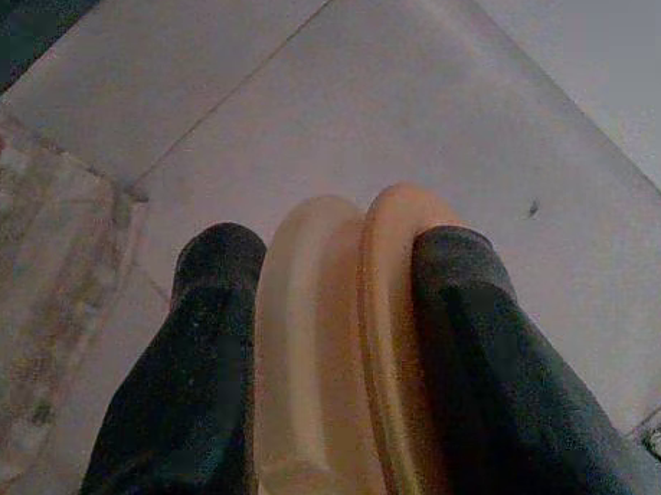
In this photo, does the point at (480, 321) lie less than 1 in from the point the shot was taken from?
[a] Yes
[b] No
b
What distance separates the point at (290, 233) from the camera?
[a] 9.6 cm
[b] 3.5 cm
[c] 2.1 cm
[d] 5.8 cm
a
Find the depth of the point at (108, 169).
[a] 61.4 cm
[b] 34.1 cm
a
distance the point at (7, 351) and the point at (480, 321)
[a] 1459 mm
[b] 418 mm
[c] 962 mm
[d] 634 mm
d
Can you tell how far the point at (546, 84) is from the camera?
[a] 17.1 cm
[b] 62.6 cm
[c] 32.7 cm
b
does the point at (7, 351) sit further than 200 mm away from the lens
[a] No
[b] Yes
b
